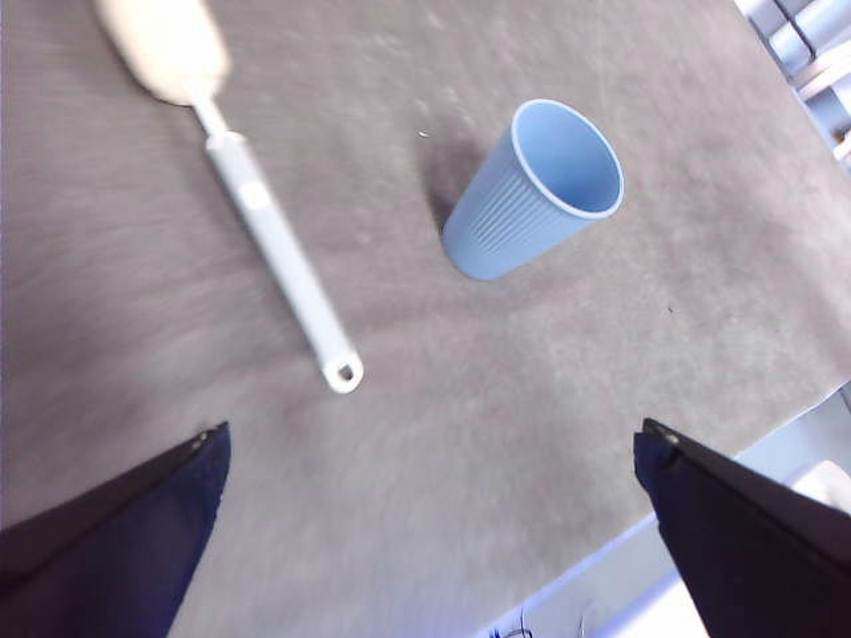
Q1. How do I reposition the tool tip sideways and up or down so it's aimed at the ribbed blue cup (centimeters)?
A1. Move the gripper 5.9 centimeters right and 0.8 centimeters up.

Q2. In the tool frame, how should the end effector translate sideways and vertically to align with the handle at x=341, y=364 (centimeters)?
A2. The in-plane displacement from the gripper axis to the handle at x=341, y=364 amounts to 5.4 centimeters left and 7.3 centimeters down.

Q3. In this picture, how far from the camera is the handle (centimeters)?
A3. That's 34.6 centimeters.

